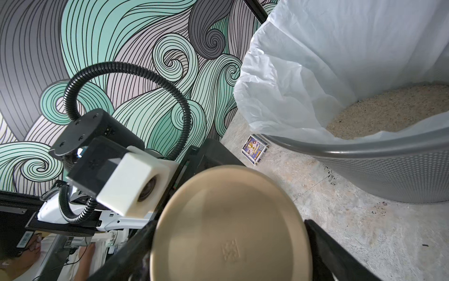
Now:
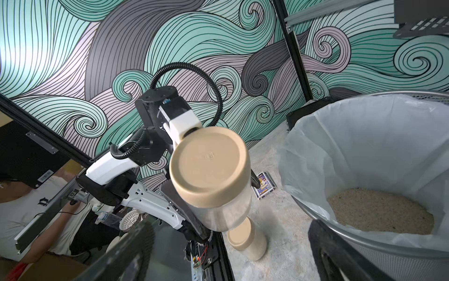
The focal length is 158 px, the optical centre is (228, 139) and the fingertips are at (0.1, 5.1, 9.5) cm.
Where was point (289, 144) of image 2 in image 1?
[247, 73]
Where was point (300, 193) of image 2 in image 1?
[274, 125]
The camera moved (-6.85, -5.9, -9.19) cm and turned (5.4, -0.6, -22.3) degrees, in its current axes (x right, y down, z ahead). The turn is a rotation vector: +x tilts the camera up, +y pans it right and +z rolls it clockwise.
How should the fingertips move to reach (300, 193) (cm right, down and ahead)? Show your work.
In image 1: (274, 125)
Lens distortion: small, but non-square pixels can throw off triangulation
Depth by eye ~ 25.4 cm
Right of the camera ~ 11.6 cm
Down from the camera ~ 8.1 cm
From the fingertips = (right, down, depth) - fingertips = (11.6, 8.1, 25.4) - (0.1, 5.1, 9.5) = (11.5, 3.0, 15.9) cm
Is that point where the fingertips would close? no
